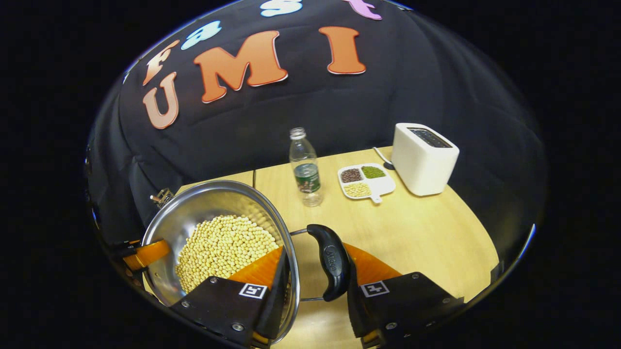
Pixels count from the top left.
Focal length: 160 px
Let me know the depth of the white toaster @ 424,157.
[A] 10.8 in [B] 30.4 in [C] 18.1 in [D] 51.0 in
[A]
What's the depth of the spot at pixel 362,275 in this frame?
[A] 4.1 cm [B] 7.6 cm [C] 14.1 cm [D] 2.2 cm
[B]
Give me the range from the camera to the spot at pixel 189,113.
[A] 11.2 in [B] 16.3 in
[B]
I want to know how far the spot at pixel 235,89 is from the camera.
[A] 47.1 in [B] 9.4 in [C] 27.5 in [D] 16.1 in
[D]
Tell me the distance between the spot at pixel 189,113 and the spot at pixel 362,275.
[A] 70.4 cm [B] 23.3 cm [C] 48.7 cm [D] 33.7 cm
[A]
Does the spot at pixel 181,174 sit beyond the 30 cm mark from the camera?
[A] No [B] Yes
[B]
